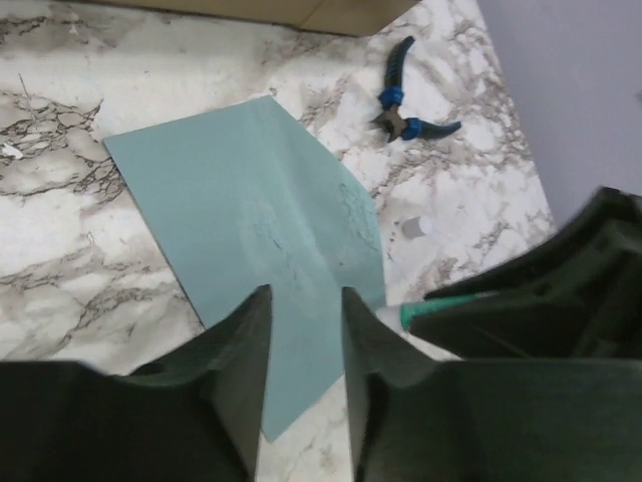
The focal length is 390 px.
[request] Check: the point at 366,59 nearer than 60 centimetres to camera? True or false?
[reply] true
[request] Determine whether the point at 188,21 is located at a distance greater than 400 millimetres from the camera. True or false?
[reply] false
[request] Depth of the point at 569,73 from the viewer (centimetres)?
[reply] ~58 centimetres
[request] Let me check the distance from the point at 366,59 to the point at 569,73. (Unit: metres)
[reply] ~0.37 metres
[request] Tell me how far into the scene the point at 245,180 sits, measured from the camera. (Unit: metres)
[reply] ~0.29 metres
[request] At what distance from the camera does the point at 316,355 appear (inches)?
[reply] ~12 inches
